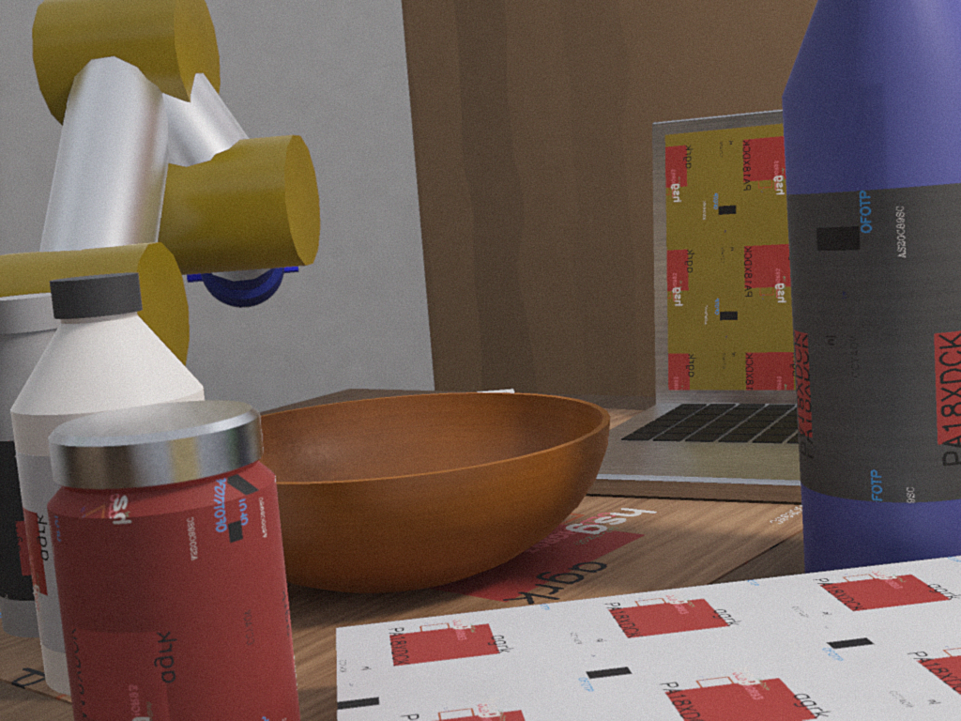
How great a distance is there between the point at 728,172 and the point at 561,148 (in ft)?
1.035

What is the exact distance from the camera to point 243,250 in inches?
32.72

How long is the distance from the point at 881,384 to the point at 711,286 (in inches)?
15.08

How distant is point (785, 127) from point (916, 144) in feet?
0.172

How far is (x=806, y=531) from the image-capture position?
0.487 metres

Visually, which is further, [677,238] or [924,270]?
[677,238]

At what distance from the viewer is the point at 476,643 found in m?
0.391

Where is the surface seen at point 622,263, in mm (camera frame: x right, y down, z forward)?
(122, -84, 1099)

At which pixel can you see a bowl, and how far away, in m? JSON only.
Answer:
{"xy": [428, 508], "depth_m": 0.466}

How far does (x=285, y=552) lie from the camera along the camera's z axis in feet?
1.584

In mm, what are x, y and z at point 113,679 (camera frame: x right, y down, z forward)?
(-95, 82, 329)

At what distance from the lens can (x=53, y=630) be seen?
43.6cm

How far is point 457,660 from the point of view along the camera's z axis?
37.8 cm

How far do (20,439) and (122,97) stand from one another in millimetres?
423

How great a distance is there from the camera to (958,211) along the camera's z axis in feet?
1.431

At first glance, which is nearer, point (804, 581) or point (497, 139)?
point (804, 581)

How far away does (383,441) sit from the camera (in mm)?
646

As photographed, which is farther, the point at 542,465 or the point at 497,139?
the point at 497,139
